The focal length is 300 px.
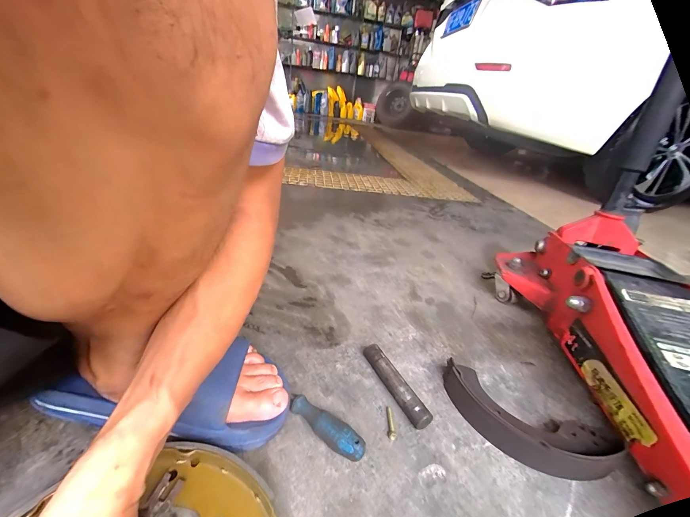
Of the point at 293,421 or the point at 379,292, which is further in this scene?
the point at 379,292

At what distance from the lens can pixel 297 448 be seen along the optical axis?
0.326 meters

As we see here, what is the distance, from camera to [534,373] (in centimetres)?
46.2

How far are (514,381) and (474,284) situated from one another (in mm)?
276

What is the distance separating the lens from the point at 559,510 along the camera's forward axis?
0.301 m

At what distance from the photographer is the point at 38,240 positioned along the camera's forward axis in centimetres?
11.8

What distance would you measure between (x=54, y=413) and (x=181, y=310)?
0.229m

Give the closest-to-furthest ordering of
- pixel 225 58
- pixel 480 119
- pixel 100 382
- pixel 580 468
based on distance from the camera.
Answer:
pixel 225 58 < pixel 100 382 < pixel 580 468 < pixel 480 119

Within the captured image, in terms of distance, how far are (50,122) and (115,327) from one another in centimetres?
19.7

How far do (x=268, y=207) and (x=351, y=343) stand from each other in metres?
0.276

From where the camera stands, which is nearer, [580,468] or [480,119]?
[580,468]

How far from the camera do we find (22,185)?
104mm

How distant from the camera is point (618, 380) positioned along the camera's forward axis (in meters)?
0.381

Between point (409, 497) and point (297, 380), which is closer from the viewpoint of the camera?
point (409, 497)

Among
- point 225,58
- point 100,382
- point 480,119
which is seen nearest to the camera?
point 225,58

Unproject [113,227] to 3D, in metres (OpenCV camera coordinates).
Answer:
(-0.103, -0.014, 0.132)

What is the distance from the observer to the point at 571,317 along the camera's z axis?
19.66 inches

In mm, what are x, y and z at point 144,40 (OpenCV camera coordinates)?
(-53, -58, 79)

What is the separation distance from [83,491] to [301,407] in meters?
0.205

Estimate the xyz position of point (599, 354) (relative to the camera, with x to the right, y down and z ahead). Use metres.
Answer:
(0.362, 0.137, 0.422)

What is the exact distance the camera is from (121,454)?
187mm

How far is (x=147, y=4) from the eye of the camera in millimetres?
74

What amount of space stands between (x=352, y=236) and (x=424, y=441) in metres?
0.559
